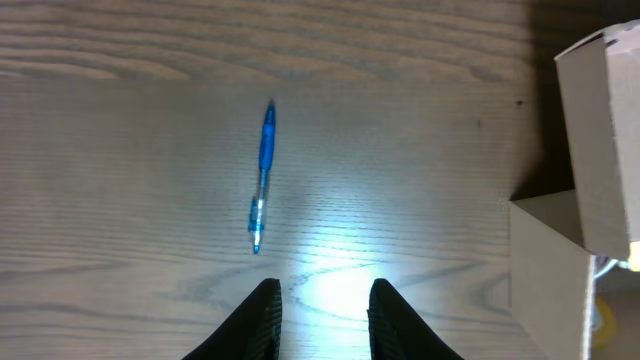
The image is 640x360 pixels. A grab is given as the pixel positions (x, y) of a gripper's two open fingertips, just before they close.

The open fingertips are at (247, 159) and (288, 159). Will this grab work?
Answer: Yes

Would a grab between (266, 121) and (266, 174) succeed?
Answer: No

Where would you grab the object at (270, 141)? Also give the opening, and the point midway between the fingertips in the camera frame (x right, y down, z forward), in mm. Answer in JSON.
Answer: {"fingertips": [[239, 144], [293, 152]], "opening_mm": 48, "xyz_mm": [-50, -29, 293]}

